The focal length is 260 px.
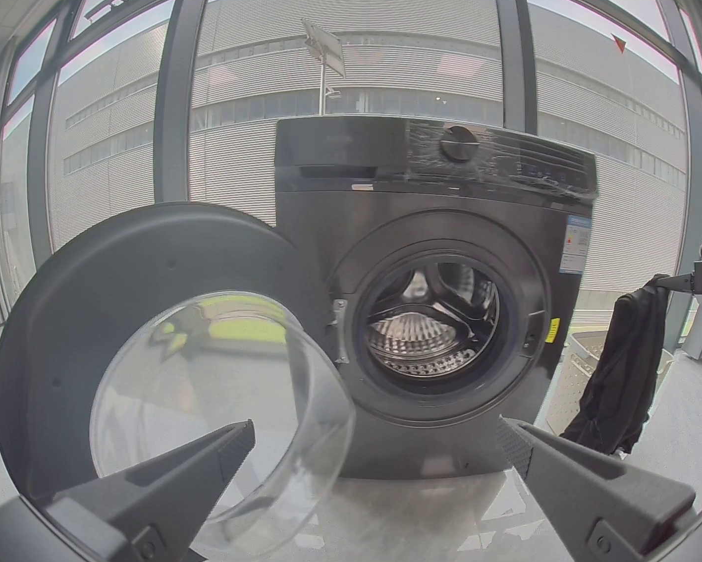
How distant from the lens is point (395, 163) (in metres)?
0.377

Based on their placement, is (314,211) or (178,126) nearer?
(314,211)

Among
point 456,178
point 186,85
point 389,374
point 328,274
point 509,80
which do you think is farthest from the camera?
point 186,85

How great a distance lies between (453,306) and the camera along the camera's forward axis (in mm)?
757

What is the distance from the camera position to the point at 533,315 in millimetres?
434

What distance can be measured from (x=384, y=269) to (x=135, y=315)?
355mm

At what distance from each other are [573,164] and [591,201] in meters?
0.079

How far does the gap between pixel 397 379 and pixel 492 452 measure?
1.141 feet

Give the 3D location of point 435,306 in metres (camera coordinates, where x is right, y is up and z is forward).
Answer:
(0.258, -0.076, 0.759)

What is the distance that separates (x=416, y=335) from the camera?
2.525ft

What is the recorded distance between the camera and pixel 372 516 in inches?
19.45

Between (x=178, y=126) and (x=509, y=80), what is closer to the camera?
(x=509, y=80)

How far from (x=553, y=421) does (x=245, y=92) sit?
1.803m

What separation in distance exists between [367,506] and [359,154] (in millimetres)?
787

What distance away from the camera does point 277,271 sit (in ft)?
0.998

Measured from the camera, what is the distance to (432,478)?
0.570m

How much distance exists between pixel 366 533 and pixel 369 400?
0.349 m

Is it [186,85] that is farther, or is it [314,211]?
[186,85]

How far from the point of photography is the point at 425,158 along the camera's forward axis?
1.218 ft

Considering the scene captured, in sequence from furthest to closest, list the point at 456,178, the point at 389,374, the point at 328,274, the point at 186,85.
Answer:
the point at 186,85
the point at 389,374
the point at 328,274
the point at 456,178

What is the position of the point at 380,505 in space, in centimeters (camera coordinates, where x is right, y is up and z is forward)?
(6.8, -57.7, 52.4)

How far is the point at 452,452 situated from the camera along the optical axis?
0.536 metres

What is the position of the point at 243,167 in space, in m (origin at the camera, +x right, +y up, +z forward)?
(-0.477, 0.499, 1.051)
